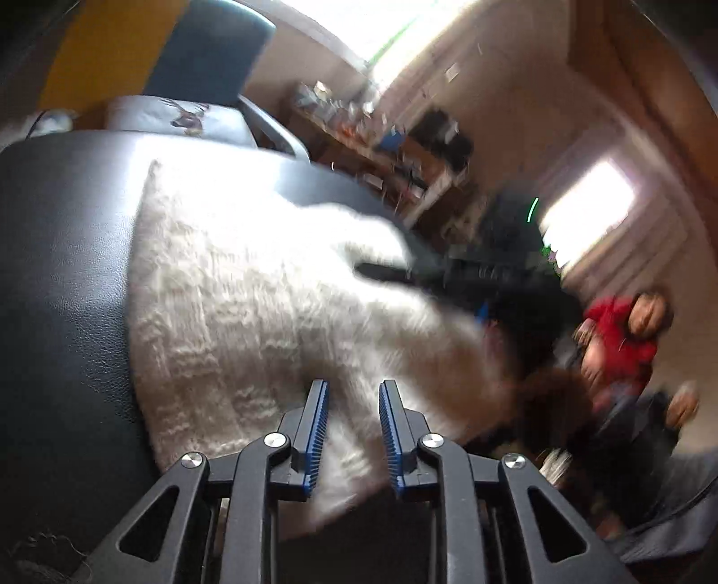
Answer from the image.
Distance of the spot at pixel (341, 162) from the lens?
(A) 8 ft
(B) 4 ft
(B) 4 ft
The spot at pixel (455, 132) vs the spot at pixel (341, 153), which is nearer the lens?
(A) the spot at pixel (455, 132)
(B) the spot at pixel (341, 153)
(B) the spot at pixel (341, 153)
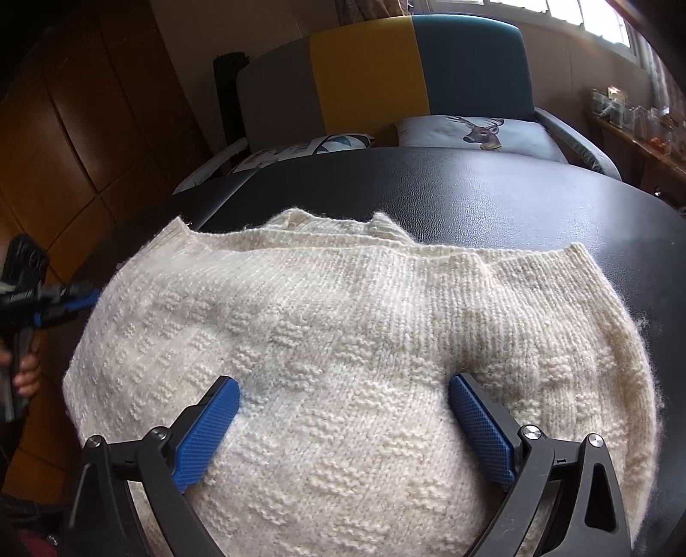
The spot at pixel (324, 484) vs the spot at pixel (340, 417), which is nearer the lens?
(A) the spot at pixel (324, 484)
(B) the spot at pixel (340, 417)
(A) the spot at pixel (324, 484)
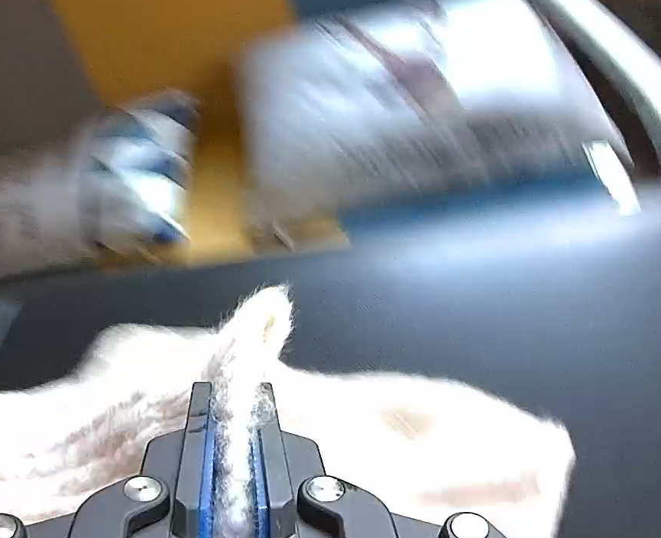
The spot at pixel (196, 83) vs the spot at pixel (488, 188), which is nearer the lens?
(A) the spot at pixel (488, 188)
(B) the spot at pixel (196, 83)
(A) the spot at pixel (488, 188)
